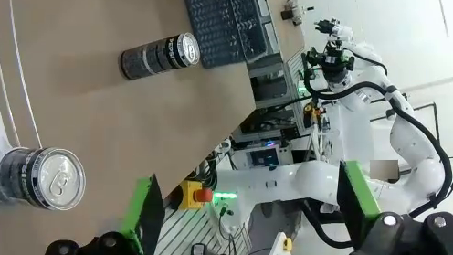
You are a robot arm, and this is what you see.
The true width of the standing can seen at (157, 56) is 5.3 centimeters.
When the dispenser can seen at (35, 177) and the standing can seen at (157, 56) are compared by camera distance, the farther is the standing can.
